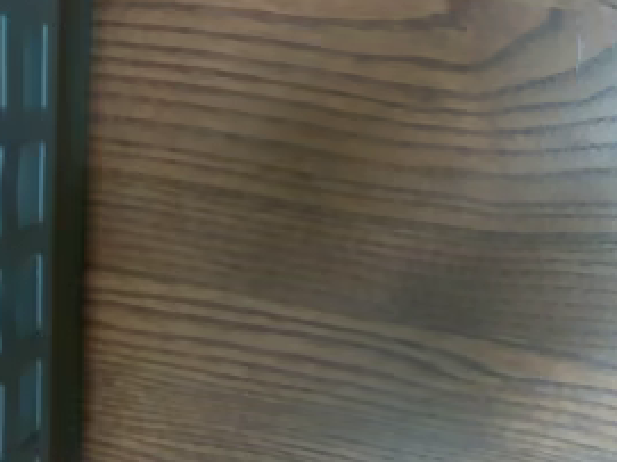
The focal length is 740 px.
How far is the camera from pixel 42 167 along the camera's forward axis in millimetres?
262

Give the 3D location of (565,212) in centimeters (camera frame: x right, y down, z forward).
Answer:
(9.3, -0.7, 25.7)

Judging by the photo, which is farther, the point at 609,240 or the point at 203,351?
the point at 203,351

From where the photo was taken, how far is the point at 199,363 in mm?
309

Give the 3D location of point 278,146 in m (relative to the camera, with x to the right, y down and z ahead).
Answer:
(-0.010, -0.031, 0.286)

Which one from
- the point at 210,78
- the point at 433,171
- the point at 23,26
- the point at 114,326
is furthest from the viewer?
the point at 114,326

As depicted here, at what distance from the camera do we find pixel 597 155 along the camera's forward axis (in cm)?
25.1

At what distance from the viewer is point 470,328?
27.3 centimetres

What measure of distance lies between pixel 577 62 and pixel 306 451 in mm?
183

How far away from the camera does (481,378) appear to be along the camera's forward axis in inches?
10.82

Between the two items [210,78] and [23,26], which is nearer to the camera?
[23,26]

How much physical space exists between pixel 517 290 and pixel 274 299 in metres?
0.094

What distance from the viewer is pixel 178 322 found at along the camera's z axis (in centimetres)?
30.8

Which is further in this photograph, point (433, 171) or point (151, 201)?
point (151, 201)

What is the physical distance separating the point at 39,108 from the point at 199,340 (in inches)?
4.09

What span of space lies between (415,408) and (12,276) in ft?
0.477

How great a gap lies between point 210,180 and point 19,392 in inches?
3.83

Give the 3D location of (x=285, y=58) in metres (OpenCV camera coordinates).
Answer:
(-0.007, -0.062, 0.280)

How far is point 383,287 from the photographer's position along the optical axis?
0.281m

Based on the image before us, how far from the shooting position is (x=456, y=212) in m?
0.269

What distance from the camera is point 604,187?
25.1 cm

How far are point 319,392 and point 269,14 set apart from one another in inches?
5.64

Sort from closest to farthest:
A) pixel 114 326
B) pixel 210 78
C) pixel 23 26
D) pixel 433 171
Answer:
pixel 23 26, pixel 433 171, pixel 210 78, pixel 114 326
